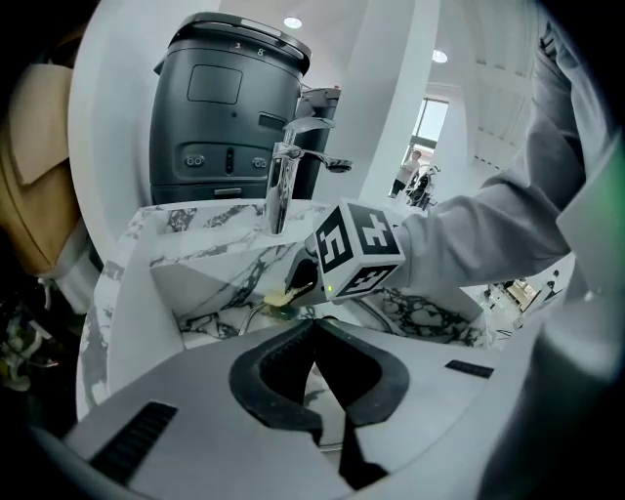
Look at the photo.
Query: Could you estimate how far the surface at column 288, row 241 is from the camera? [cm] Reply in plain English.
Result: The surface at column 288, row 241 sits about 25.6 cm away.
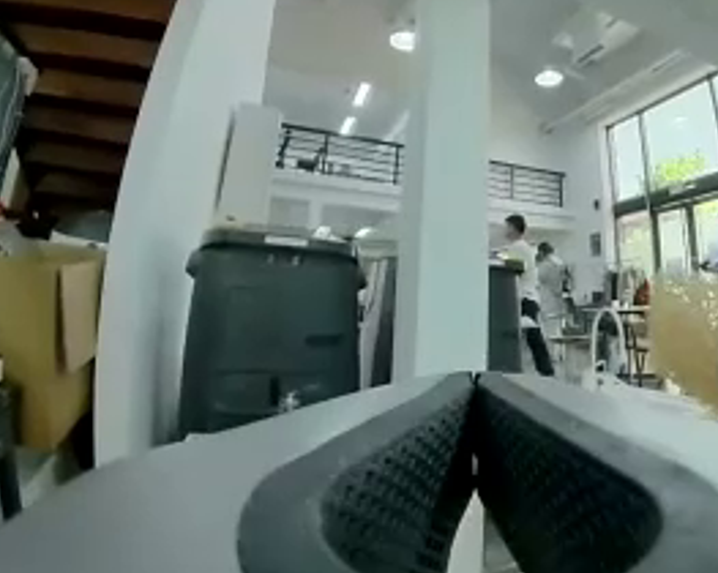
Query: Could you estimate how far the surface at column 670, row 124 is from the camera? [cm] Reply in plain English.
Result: The surface at column 670, row 124 sits about 462.6 cm away.
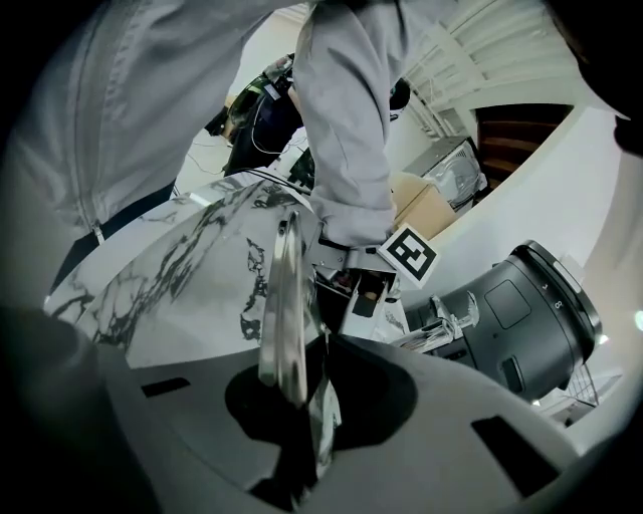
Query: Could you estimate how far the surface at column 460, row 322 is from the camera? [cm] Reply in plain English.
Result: The surface at column 460, row 322 sits about 18.5 cm away.
